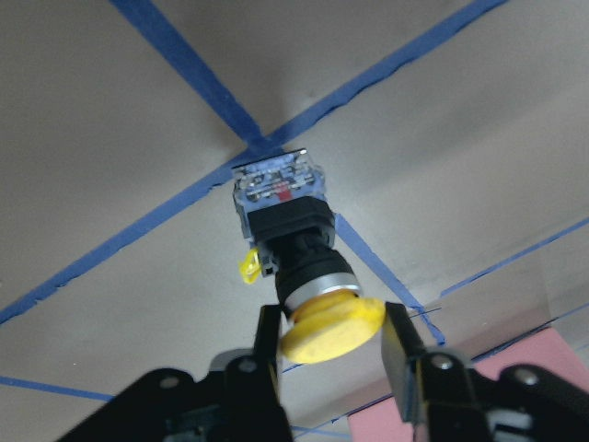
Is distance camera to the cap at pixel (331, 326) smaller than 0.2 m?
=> yes
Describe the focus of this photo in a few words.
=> Slightly soft and blurry
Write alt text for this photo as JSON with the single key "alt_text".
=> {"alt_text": "Dark gripper fingers beside an emergency-stop-style button assembly with a rounded top, lying on a taped surface."}
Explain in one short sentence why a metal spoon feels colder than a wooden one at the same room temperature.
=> Metal conducts heat away from your hand faster than wood does.
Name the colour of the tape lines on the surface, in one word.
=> Blue
